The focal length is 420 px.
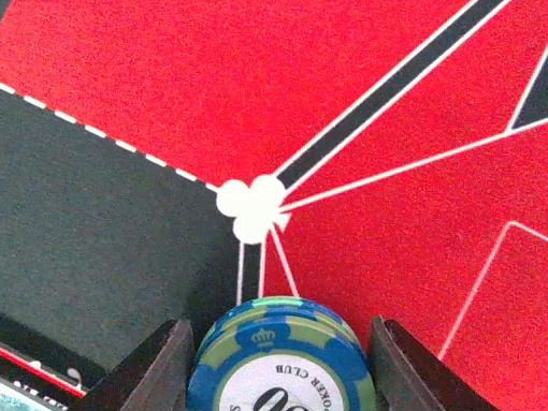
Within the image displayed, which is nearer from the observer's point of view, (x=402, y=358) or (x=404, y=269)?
(x=402, y=358)

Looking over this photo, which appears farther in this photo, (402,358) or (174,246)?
(174,246)

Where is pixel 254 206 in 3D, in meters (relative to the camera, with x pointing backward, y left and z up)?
(-0.098, 0.005, 0.000)

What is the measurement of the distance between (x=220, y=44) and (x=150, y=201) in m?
0.039

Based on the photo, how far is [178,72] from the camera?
9.5cm

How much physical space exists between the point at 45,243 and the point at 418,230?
88mm

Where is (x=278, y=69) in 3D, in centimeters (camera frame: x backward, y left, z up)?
(-9.5, -0.1, 3.1)

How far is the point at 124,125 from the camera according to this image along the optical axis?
0.095 metres

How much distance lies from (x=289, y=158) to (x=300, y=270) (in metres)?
0.027

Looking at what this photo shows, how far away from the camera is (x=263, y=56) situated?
0.095m

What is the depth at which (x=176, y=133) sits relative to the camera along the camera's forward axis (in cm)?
9.6

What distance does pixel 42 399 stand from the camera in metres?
0.097

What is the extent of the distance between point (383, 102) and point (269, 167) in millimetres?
31

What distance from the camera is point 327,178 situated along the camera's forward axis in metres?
0.098

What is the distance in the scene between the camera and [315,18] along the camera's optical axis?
9.5 centimetres

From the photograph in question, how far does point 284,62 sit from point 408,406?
74mm

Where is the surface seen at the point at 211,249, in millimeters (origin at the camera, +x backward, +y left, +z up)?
(-98, 15, -10)

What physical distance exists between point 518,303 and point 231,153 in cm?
7.8

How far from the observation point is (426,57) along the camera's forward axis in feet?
0.315

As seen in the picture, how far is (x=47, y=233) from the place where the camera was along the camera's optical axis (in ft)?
0.319
